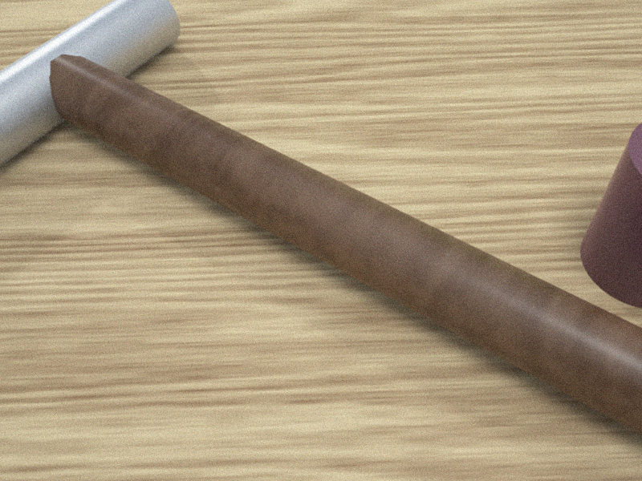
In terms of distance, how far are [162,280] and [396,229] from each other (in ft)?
0.25

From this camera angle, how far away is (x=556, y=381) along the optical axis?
6.69 inches

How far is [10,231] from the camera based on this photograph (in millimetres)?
223

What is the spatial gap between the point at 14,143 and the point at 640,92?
24.1 cm

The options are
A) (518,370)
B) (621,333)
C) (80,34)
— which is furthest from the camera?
(80,34)

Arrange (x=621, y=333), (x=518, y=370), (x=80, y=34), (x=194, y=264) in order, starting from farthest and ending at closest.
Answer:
(x=80, y=34), (x=194, y=264), (x=518, y=370), (x=621, y=333)

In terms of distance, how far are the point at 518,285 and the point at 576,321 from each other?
0.02 m

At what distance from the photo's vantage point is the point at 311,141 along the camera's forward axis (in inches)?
9.78

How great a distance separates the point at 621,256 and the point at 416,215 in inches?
2.60

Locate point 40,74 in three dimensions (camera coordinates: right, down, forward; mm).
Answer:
(-102, -61, 238)

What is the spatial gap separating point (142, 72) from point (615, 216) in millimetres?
195

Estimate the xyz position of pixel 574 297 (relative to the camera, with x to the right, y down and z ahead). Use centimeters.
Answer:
(6.8, 1.5, 17.3)

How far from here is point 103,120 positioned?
0.752 ft

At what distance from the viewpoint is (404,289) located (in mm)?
185

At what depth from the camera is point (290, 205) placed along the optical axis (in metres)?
0.20

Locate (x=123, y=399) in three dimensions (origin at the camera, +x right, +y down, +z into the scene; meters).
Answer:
(-0.056, 0.045, 0.183)

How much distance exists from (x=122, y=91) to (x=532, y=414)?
170 mm

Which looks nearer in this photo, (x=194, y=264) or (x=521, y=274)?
(x=521, y=274)

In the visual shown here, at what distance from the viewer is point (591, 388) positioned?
0.539 ft

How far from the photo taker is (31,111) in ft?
0.77

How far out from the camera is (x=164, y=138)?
0.714 feet

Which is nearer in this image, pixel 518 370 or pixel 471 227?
pixel 518 370

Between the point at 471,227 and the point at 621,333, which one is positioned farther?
the point at 471,227
